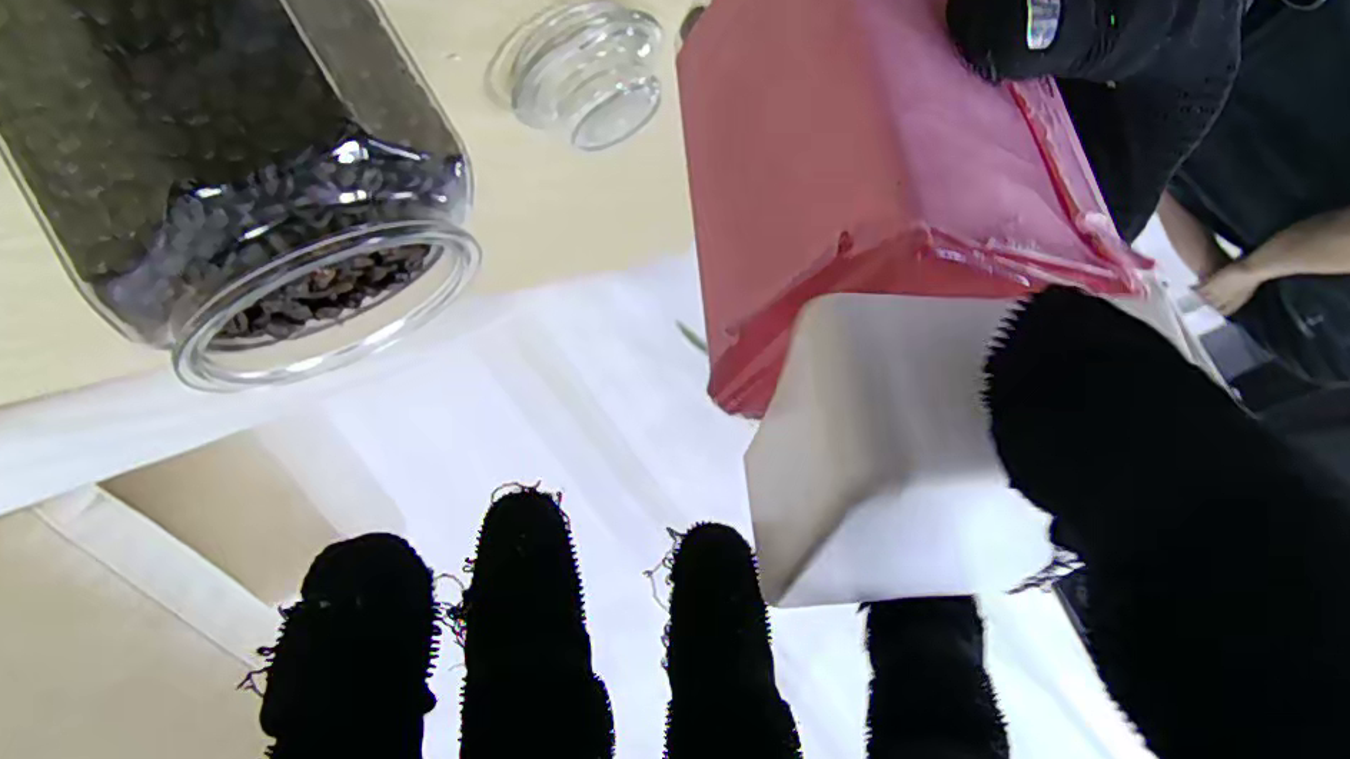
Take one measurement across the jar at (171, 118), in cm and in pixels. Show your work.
True span ≈ 10.9 cm
Endpoints: (28, 198), (375, 5)
Apparent span = √((375 − 28)² + (198 − 5)²) = 397 px
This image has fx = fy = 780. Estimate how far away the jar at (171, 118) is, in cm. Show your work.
Depth = focal length × true span ÷ apparent span = 780 × 10.9 ÷ 397 = 21.4 cm
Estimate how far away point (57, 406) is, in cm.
47.0
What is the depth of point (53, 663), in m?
0.41
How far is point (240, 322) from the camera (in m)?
0.24
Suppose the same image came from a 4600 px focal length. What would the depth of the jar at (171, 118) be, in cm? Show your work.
Depth = focal length × true span ÷ apparent span = 4600 × 10.9 ÷ 397 = 126.3 cm
